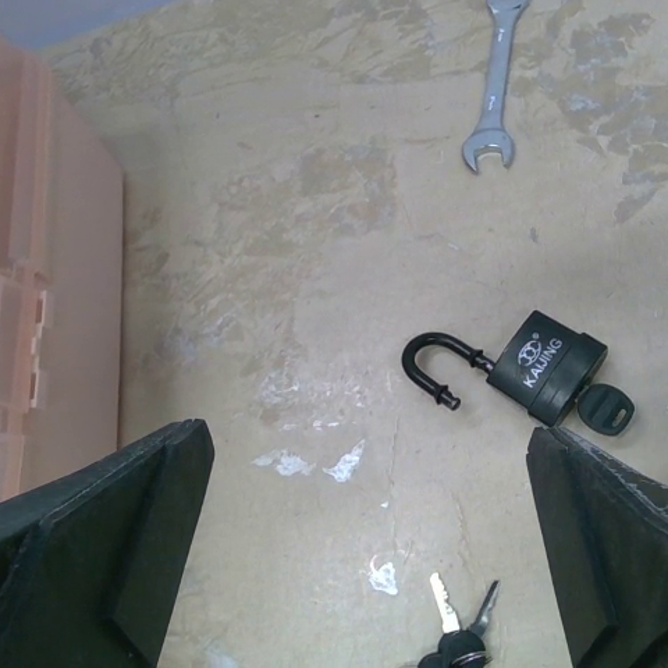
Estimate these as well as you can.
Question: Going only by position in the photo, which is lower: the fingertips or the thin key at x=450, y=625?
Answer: the thin key at x=450, y=625

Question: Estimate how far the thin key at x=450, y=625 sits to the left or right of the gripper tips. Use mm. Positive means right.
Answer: +35

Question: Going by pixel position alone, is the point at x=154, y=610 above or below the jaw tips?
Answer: below

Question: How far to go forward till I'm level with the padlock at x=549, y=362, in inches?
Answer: 5.3

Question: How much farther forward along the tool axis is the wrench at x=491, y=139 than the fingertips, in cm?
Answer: 30.3

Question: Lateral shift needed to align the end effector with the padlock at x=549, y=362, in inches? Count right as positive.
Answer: +3.6

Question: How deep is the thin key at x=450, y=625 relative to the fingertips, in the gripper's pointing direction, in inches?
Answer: 0.8

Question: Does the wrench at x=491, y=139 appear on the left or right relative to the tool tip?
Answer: right

